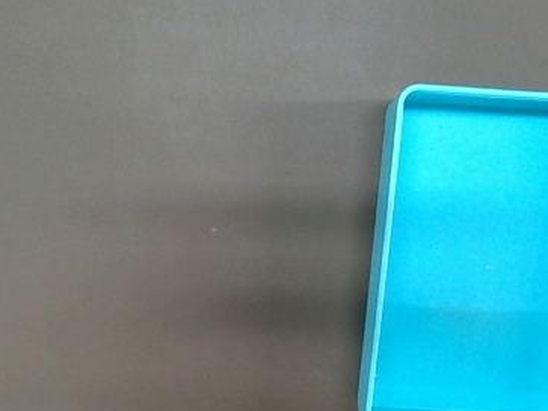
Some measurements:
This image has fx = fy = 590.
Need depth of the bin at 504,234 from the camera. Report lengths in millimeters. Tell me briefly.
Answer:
542 mm, roughly.
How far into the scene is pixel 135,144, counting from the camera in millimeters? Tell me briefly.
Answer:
536 mm from the camera.
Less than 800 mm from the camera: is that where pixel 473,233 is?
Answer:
Yes.
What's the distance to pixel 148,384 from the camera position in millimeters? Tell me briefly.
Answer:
About 575 mm.
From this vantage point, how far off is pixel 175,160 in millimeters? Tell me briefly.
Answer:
I'd estimate 538 mm.
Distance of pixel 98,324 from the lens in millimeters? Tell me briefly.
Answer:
Estimated at 566 mm.
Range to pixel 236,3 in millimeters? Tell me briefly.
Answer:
Around 514 mm.
